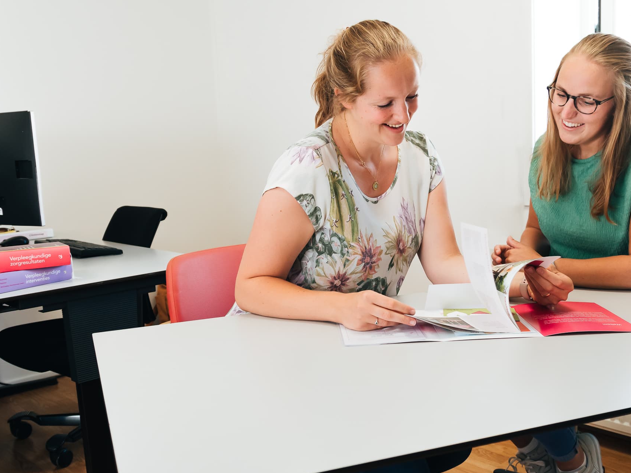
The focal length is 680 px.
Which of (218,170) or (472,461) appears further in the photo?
(218,170)

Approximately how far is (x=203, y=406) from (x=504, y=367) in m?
0.47

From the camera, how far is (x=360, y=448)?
0.82 metres

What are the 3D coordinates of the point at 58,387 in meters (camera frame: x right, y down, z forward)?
(-1.36, 0.80, 3.58)

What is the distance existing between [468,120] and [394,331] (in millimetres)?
1843

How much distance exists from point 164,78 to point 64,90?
0.64 m

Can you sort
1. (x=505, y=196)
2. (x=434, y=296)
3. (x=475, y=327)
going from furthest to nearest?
(x=505, y=196) → (x=434, y=296) → (x=475, y=327)

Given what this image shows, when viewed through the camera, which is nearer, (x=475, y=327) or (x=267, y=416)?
(x=267, y=416)

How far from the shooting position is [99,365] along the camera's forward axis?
1176 millimetres

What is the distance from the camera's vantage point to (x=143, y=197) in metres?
4.09

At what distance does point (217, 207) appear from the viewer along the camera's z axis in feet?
14.6

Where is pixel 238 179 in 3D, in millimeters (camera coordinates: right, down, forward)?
(-486, -360, 4295)

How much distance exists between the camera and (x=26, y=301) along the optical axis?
196cm

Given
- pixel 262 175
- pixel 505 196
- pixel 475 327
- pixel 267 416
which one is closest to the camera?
pixel 267 416

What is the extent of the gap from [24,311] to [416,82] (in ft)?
9.40

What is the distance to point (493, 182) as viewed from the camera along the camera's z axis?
283cm

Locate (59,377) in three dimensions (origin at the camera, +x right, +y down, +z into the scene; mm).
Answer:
(-1398, 773, 3710)

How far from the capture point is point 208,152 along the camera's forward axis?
437 centimetres

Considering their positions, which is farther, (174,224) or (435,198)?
(174,224)

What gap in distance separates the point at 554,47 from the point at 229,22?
2.21m

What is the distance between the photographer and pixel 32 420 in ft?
9.48

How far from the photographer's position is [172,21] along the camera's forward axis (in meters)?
4.16

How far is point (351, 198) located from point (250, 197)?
2703 millimetres
